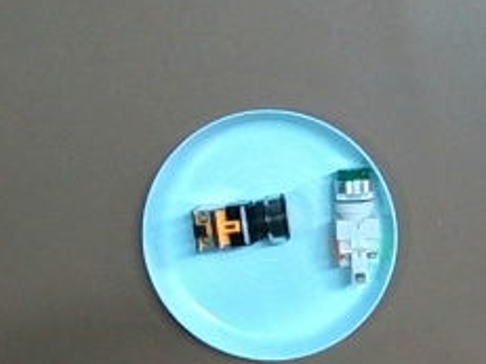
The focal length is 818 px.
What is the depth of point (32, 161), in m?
0.590
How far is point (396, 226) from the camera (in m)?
0.601
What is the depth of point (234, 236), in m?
0.576
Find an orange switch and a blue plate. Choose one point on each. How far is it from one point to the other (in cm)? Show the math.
Orange switch: pixel (241, 226), depth ≈ 57.5 cm
Blue plate: pixel (249, 308), depth ≈ 61.2 cm
Gap across the image ≈ 5.9 cm
Depth gap = 61.2 − 57.5 = 3.7 cm
Total distance = √(gap across the image² + depth gap²) = √(5.9² + 3.7²) = 7.0 cm
